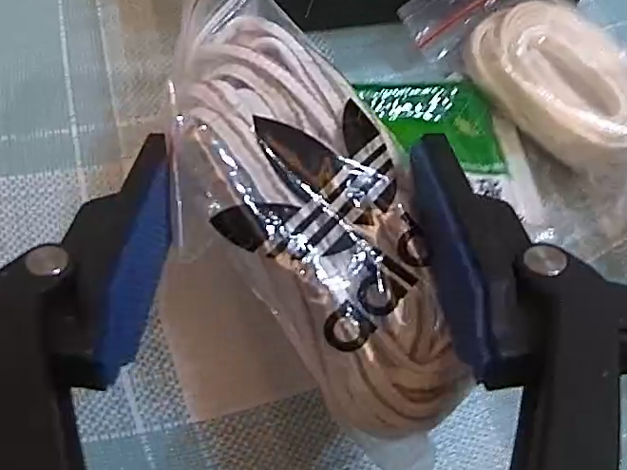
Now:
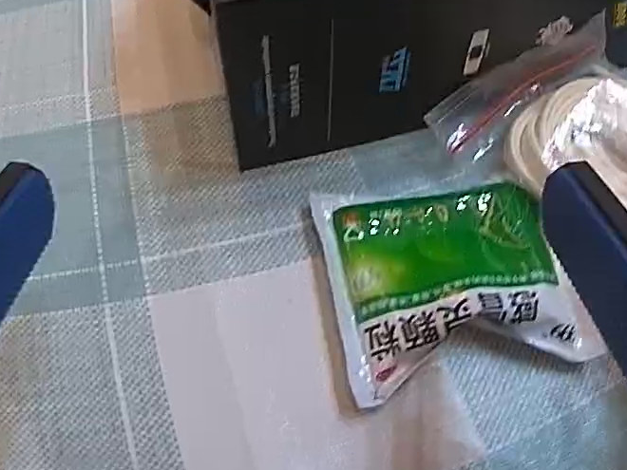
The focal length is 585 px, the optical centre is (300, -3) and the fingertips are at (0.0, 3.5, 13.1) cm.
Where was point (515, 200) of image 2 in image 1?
[474, 99]
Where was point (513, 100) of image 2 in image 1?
[474, 9]
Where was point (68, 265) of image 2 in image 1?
[39, 126]
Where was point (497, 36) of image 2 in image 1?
out of view
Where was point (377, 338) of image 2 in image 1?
[352, 211]
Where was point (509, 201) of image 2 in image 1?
[469, 99]
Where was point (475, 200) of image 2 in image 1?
[439, 93]
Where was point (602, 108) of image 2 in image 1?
[555, 29]
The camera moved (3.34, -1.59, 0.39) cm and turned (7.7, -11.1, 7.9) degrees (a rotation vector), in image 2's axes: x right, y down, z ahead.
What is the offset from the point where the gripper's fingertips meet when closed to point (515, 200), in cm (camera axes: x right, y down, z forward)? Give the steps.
In image 1: (474, 99)
Lens distortion: too large to triangulate
Depth by eye ≈ 16.6 cm
Right of the camera ≈ 6.7 cm
Down from the camera ≈ 6.3 cm
Offset = (right, down, depth) - fingertips = (6.7, 6.3, 16.6) - (0.0, 3.5, 13.1) = (6.7, 2.8, 3.5) cm
Between the fingers? no
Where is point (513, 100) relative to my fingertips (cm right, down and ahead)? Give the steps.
In image 1: (474, 9)
Lens distortion: large, but it has little effect on this depth
With the camera's turn undone = (474, 9) rotated by (-7.7, 11.1, -7.9) degrees = (615, 58)
Shift in x = 615 - 513 = 102 px
Pixels from centre = 615 - 300 = 315 px
Depth = (focal length * move right - pixels from centre * move ahead) / shift = (585 * 3.34 - 315 * 0.39) / 102 = (1953.9 - 122.85) / 102 = 1831.05 / 102 = 18.0 cm
Right of the camera ≈ 6.9 cm
Down from the camera ≈ 3.3 cm
Offset = (right, down, depth) - fingertips = (6.9, 3.3, 18.0) - (0.0, 3.5, 13.1) = (6.9, -0.2, 4.9) cm
Between the fingers? no
